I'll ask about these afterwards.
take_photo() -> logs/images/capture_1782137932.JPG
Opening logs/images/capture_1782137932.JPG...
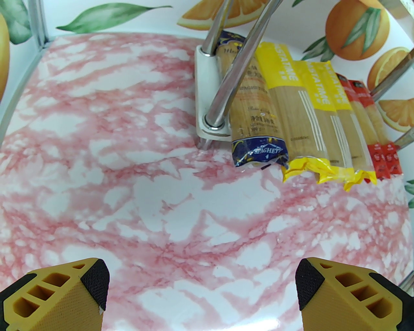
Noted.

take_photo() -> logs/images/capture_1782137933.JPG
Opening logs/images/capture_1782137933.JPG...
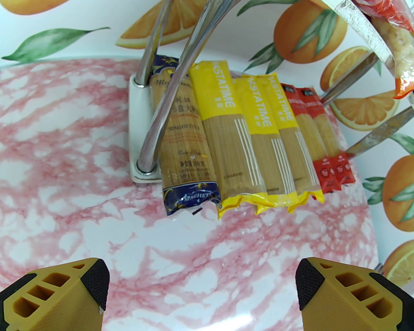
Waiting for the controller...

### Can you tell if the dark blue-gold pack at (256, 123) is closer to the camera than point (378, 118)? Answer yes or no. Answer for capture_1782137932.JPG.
Yes

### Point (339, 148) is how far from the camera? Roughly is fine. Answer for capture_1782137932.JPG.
293 mm

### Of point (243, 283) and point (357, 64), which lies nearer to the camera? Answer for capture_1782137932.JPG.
Point (243, 283)

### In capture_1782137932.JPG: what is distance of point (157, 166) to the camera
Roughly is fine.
314 mm

